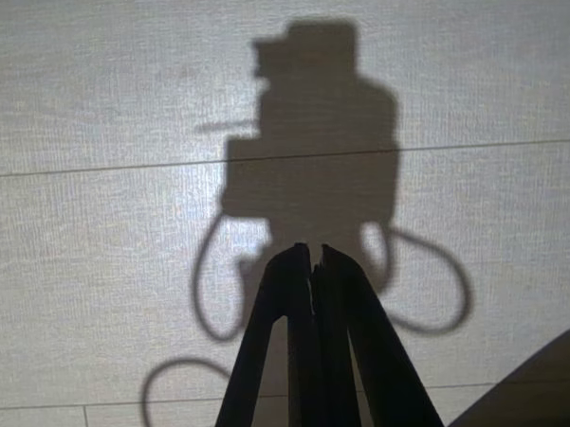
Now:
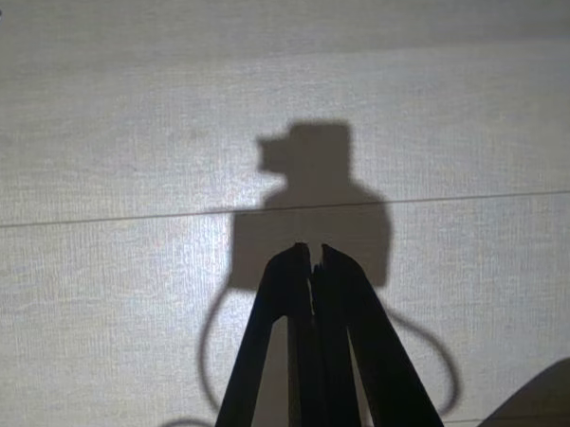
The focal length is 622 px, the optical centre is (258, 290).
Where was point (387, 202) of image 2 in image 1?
[400, 149]
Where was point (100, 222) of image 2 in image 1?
[82, 173]
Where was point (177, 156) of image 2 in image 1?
[166, 98]
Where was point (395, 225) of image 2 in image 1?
[408, 176]
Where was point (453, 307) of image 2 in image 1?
[470, 265]
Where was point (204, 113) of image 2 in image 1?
[195, 47]
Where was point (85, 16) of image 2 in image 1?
out of view
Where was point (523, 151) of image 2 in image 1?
[555, 92]
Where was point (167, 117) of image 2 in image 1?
[153, 53]
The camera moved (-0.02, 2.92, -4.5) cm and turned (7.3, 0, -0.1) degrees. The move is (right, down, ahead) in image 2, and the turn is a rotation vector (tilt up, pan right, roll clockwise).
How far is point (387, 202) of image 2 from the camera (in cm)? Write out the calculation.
In image 1: (400, 149)
Lens distortion: small
Without the rotation = (400, 149) rotated by (-7.3, 0, 0.1) degrees = (397, 231)
Shift in y = 231 - 202 = 29 px
Pixels from centre = 231 - 290 = -59 px
Depth = (focal length * move down - pixels from centre * move ahead) / shift = (622 * 2.92 - (-59) * (-4.5)) / 29 = (1816.24 - 265.5) / 29 = 1550.74 / 29 = 53.5 cm
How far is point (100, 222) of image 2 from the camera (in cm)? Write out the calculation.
In image 1: (82, 173)
Lens distortion: small
Without the rotation = (82, 173) rotated by (-7.3, 0, 0.1) degrees = (85, 253)
Shift in y = 253 - 222 = 31 px
Pixels from centre = 253 - 290 = -37 px
Depth = (focal length * move down - pixels from centre * move ahead) / shift = (622 * 2.92 - (-37) * (-4.5)) / 31 = (1816.24 - 166.5) / 31 = 1649.74 / 31 = 53.2 cm
